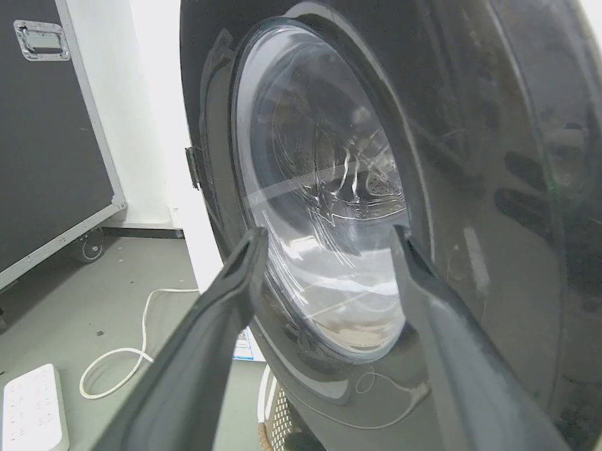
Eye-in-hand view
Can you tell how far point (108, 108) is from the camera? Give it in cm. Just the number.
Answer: 108.2
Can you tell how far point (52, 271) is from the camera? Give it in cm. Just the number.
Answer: 115.2
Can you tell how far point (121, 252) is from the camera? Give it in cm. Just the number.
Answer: 122.7
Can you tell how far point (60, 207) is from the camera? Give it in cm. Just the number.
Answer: 99.5
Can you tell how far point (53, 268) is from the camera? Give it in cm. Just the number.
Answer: 117.4
